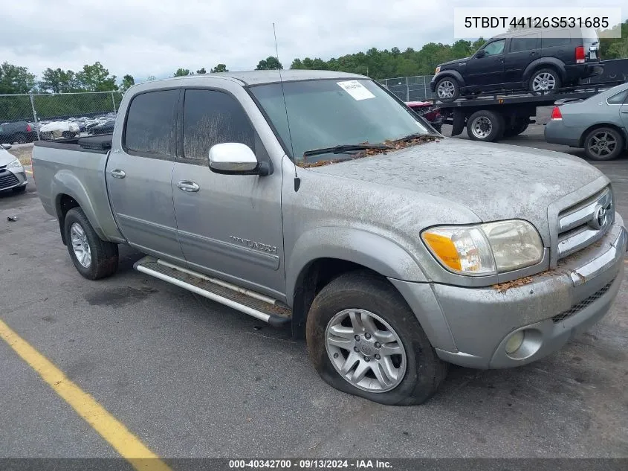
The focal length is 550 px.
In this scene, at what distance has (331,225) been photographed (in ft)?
9.77

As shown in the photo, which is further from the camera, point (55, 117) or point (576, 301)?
point (55, 117)

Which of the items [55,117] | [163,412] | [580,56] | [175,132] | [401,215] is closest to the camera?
[401,215]

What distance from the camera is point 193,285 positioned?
13.5ft

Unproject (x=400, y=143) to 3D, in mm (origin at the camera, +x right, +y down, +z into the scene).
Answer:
(599, -635, 3783)

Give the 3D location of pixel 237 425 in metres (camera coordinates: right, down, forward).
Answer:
(-0.42, 1.05, 3.03)

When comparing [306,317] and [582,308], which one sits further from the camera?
[306,317]

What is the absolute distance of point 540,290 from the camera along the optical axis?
256 centimetres

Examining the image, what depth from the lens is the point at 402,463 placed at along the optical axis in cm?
266

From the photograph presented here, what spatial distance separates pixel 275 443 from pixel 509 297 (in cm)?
140

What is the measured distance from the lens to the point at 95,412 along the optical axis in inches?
127

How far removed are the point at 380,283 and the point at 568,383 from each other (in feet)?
4.31

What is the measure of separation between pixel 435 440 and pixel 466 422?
9.6 inches

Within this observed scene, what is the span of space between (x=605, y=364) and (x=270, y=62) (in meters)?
3.82

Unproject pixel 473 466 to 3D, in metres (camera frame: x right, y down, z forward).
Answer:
(0.75, 1.09, 2.59)

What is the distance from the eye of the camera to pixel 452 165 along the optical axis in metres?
3.18

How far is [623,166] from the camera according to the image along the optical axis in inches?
367

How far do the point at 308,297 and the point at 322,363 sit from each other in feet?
1.34

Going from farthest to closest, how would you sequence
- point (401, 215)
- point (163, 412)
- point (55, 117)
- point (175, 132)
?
point (55, 117), point (175, 132), point (163, 412), point (401, 215)

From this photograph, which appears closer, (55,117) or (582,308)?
(582,308)

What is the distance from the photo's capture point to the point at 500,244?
101 inches

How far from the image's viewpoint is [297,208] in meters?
3.16

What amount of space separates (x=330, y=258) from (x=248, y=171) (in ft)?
2.35
